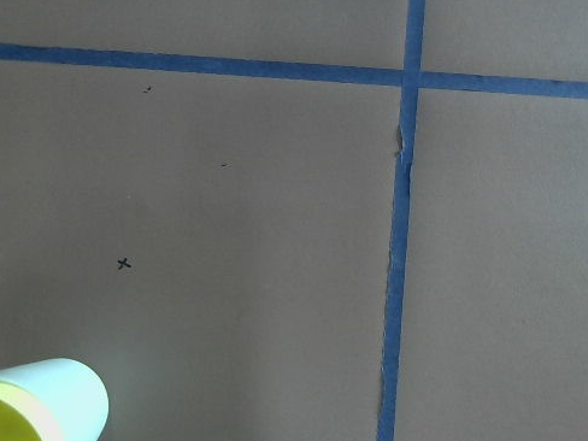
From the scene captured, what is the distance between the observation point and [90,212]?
1.104ft

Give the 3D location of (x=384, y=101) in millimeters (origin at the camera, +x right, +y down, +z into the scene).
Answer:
(55, -71, 335)

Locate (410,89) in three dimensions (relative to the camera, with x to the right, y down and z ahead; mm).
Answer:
(70, -79, 335)

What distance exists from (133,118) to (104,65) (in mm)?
36

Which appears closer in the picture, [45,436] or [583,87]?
[45,436]

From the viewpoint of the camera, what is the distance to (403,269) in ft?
1.09

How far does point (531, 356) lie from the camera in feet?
1.09

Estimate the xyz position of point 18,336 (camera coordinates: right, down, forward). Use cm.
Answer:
(-16.5, 7.0, 33.6)

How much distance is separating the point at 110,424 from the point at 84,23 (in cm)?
24.2

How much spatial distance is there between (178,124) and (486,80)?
187 mm

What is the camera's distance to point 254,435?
33.4 cm

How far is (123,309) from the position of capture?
335mm

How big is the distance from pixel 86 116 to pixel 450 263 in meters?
0.24

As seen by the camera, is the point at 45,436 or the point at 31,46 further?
the point at 31,46

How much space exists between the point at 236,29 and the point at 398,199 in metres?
0.14

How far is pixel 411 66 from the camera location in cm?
33.5

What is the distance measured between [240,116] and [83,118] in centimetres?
9.4

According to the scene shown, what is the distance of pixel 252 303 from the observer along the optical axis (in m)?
0.34

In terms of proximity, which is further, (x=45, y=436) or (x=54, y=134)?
(x=54, y=134)

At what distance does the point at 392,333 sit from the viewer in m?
0.33

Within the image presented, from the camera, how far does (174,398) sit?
0.33 m
